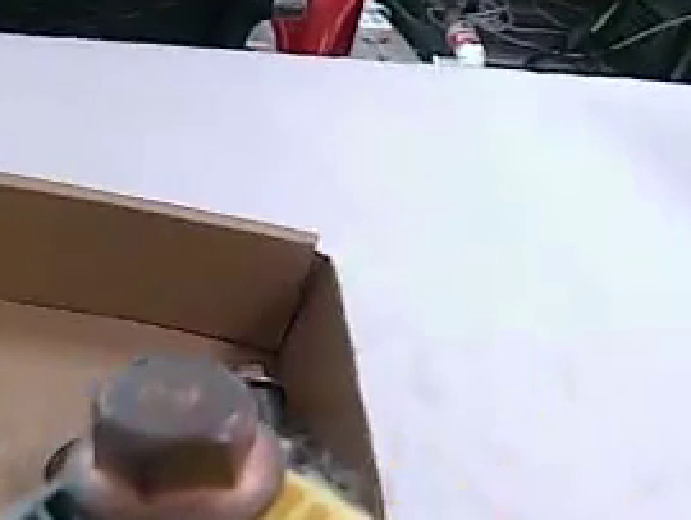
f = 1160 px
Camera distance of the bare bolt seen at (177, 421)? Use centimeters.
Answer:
about 11.2 cm
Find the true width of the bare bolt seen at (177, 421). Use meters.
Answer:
about 0.016 m
